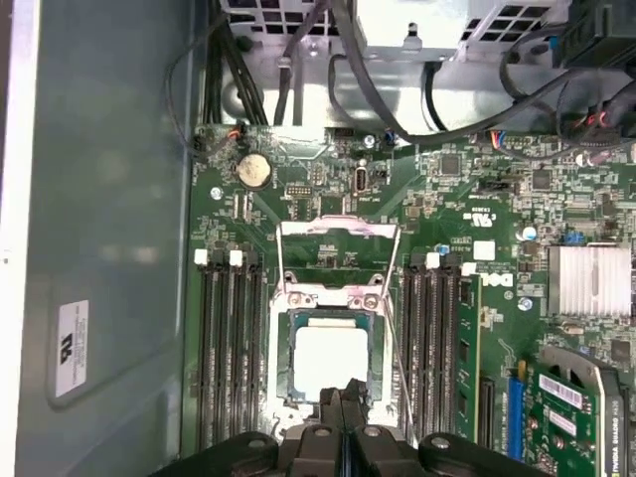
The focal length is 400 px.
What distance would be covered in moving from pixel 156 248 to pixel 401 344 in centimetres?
15.3

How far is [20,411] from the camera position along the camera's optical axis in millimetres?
110

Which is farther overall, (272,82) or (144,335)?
(272,82)

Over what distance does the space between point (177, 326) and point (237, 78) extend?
0.164 meters

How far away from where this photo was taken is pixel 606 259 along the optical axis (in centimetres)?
23.8

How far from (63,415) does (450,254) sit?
0.197m

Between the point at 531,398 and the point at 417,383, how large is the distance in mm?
64

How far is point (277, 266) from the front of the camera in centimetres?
24.7

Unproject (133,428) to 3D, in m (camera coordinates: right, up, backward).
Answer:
(-0.087, -0.088, -0.186)

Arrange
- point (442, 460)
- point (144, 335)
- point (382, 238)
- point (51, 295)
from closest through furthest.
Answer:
point (442, 460), point (51, 295), point (144, 335), point (382, 238)

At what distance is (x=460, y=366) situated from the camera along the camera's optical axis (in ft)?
0.760

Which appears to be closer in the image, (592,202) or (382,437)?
(382,437)

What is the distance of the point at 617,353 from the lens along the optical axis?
244 mm

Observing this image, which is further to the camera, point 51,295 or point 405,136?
point 405,136

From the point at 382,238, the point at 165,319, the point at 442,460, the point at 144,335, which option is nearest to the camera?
the point at 442,460

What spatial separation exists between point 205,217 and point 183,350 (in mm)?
84

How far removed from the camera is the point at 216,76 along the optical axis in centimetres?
26.4

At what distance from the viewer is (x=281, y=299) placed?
0.243 m

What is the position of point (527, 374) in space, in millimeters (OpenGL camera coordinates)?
(123, -76, -229)

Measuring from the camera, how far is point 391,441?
0.104 m

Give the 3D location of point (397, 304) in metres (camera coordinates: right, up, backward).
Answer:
(0.050, -0.038, -0.244)

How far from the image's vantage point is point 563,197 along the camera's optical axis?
0.812 ft

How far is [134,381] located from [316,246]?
0.404 ft
